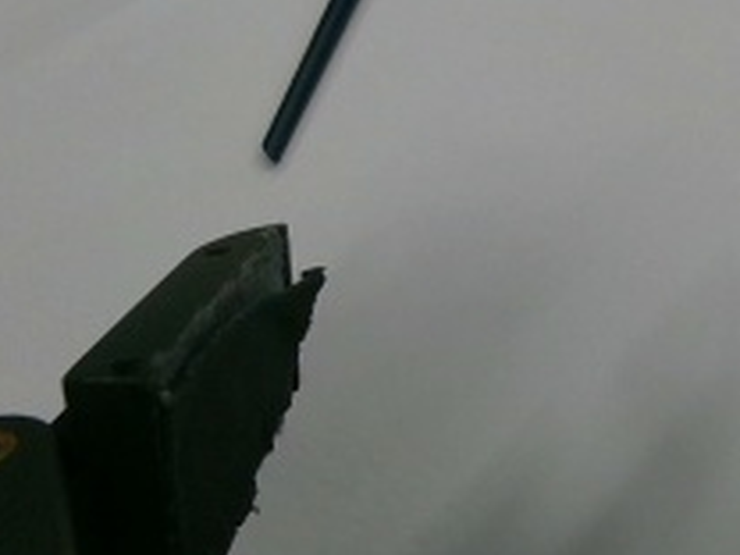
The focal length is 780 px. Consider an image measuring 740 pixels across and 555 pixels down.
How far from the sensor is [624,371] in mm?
148

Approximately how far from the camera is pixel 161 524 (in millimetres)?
72

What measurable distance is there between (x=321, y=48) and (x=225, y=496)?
0.470 feet

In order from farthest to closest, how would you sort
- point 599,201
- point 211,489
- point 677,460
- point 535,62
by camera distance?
point 535,62 → point 599,201 → point 677,460 → point 211,489

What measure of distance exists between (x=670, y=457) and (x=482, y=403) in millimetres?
37

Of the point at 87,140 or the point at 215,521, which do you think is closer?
the point at 215,521

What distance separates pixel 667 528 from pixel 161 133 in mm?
144

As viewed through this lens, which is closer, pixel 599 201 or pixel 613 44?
pixel 599 201

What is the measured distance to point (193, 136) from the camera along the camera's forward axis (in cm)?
19.4

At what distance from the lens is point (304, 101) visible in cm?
19.2

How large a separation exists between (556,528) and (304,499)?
4.5 centimetres

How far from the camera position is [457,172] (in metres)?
0.178

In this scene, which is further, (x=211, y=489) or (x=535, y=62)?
(x=535, y=62)

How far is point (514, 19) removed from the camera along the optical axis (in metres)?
0.202

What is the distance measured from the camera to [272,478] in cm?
14.7

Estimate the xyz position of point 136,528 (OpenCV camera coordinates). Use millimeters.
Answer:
(-20, 21, 72)

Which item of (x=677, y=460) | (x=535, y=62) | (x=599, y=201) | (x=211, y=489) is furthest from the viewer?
(x=535, y=62)

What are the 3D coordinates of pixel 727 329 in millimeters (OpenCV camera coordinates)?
(73, 11, 149)

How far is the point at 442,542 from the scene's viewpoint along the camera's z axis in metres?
0.137

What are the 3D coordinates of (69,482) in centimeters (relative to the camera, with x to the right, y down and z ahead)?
(-2.5, 1.7, 7.2)

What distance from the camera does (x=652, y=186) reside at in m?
0.169

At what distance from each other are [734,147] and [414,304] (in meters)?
0.086

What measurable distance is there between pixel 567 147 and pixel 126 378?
0.133 meters
